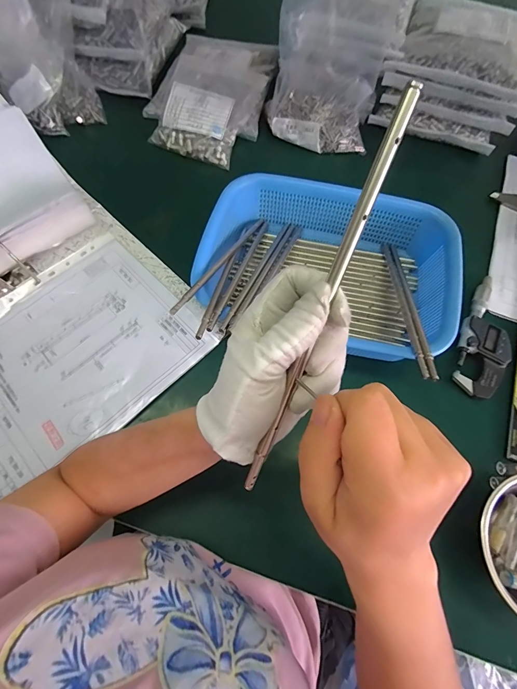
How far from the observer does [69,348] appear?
1.340ft

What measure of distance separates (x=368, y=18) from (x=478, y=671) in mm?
957

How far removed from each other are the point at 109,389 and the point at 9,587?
212 millimetres

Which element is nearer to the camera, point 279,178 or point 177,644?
point 177,644

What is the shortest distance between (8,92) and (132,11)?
0.735ft

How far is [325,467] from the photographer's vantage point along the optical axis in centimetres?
15.5

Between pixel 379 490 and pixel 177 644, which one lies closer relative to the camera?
pixel 379 490

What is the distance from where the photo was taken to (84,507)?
0.893 ft

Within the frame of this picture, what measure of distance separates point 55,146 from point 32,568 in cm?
62.1

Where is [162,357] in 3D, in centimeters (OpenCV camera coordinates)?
(-11.4, 1.5, 40.7)

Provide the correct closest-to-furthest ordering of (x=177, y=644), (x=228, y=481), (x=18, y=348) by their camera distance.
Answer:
1. (x=177, y=644)
2. (x=228, y=481)
3. (x=18, y=348)

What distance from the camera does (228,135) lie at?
0.525 metres

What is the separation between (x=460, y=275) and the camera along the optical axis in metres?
0.373

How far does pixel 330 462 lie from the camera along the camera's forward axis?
6.07 inches

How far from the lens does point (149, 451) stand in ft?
0.807

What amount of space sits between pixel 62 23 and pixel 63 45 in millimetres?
30

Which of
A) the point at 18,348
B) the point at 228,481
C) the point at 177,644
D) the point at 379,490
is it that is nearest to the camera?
the point at 379,490

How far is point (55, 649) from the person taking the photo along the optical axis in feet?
0.578

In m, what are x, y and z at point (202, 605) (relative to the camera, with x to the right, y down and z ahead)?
(-0.037, 0.175, 0.229)

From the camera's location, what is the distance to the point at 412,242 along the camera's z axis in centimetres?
45.0

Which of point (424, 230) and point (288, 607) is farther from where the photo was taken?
point (424, 230)

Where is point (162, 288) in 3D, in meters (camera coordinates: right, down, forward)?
(-0.126, -0.074, 0.450)

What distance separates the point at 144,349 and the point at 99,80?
484mm
